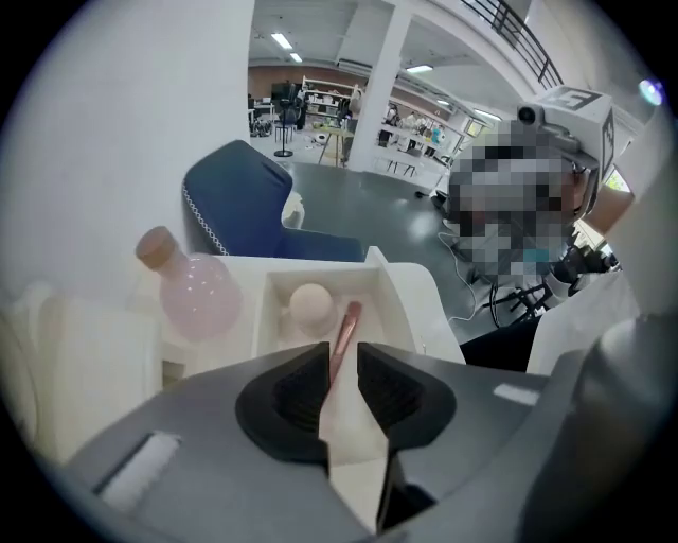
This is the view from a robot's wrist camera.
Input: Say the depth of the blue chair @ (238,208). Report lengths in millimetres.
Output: Close to 324 mm.
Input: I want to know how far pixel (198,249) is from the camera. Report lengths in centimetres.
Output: Approximately 27.3 cm.
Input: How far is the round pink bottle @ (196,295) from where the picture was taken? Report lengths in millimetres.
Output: 108 mm from the camera.
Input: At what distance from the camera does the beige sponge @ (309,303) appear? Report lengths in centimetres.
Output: Approximately 11.7 cm.
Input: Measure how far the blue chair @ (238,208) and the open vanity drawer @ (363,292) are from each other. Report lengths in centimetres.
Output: The distance is about 34.5 cm.
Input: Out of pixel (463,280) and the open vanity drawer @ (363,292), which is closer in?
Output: I'd say the open vanity drawer @ (363,292).
